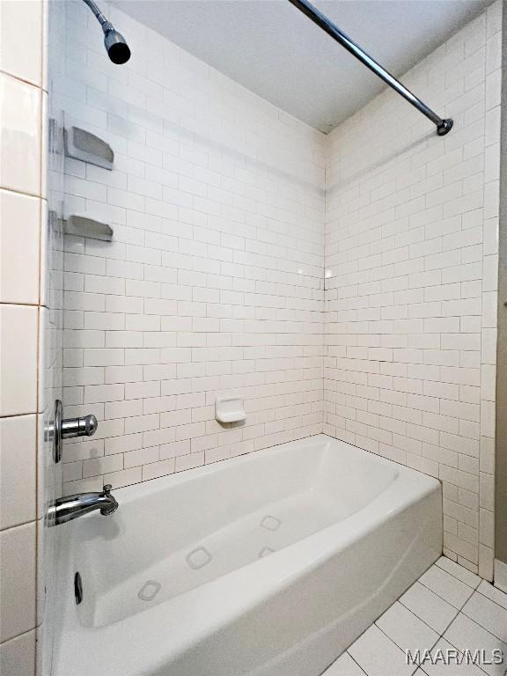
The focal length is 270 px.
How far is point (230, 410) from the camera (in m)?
1.604
